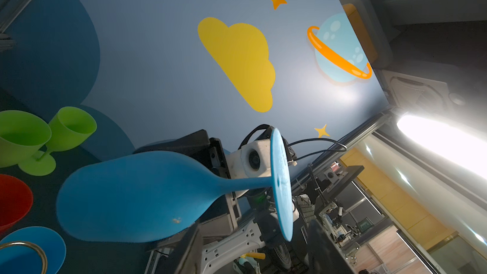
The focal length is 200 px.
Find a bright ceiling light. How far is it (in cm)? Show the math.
Pixel: (457, 146)
Edge pixels: (468, 169), (482, 140)
Apparent size = sqrt((482 - 468)^2 + (169 - 140)^2) = 32 px
Actual size: about 7.8 cm
Depth = focal length * actual size / apparent size = 200 * 7.8 / 32 = 48.8 cm
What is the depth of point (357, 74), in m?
0.759
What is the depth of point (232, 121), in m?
0.751
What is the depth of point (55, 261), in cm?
31.9
